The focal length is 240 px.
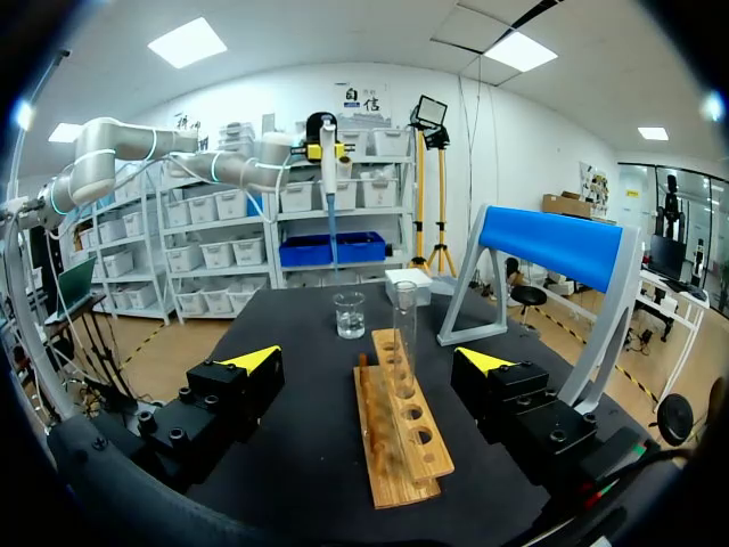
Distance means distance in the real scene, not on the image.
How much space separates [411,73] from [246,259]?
260.2 centimetres

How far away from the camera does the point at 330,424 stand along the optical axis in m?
0.271

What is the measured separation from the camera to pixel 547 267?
0.234 meters

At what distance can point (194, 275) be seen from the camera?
1.775m

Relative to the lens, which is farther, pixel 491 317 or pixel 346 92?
pixel 346 92

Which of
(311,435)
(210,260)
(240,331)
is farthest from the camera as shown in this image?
(210,260)

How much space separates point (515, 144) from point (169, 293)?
4.512 meters

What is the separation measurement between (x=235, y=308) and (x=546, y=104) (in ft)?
15.338

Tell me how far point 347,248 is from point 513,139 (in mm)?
2532

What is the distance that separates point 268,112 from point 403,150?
1489 millimetres

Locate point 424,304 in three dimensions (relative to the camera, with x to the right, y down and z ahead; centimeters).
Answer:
(14.5, 10.0, 62.0)

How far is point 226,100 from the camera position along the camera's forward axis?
1.819 meters

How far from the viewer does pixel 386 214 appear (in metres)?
2.413

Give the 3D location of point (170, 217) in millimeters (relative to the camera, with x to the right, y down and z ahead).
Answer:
(-1875, -469, 1649)

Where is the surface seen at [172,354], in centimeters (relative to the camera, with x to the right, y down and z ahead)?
(-163.1, 72.8, 138.8)

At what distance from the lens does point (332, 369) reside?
15.23 inches

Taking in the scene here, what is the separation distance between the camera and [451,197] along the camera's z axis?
243.0 cm

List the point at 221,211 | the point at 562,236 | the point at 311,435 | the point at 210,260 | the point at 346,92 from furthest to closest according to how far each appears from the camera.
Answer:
the point at 346,92, the point at 210,260, the point at 221,211, the point at 311,435, the point at 562,236

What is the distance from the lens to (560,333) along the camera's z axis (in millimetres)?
1549

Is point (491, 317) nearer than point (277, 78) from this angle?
Yes

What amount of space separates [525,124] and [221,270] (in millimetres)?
3953

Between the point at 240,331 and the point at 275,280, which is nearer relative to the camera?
the point at 240,331

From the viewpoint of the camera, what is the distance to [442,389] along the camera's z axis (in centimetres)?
32.6
